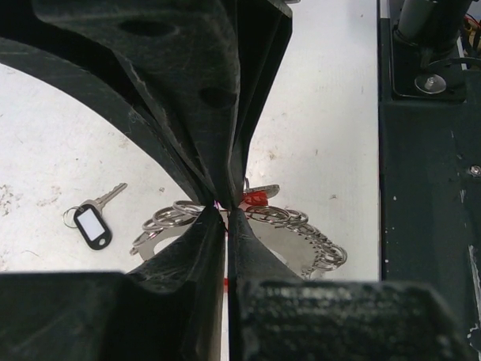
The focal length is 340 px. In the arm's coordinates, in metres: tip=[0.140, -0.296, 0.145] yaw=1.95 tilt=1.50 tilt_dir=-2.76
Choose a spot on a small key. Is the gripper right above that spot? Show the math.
Small key: pixel (89, 220)
Going straight down, the gripper lands at: (225, 214)
Offset right in the picture ≈ -0.142 m
Offset up in the picture ≈ 0.070 m
Picture right, in the arm's axes = (cos(yaw), sin(yaw)) = (cos(1.95), sin(1.95)) = (-0.370, 0.929)
Picture up, in the arm's axes = (-sin(yaw), cos(yaw)) = (-0.929, -0.370)
Move = offset right × picture right + offset up × picture up = -0.142 × (-0.370, 0.929) + 0.070 × (-0.929, -0.370) = (-0.012, -0.158) m
Goal = tip + move = (0.140, -0.296) + (-0.012, -0.158) = (0.128, -0.454) m
Length of the move = √((-0.012)² + (-0.158)²) = 0.158 m
Lined up (within 0.02 m)? 0.158 ≥ 0.02, so no
